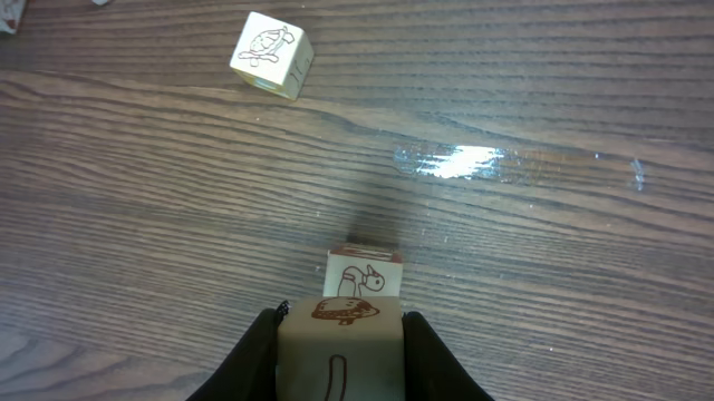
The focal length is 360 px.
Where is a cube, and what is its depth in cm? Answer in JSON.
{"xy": [340, 333], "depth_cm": 7.8}
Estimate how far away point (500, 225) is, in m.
0.20
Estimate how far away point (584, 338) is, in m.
0.19
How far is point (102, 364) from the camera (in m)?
0.21
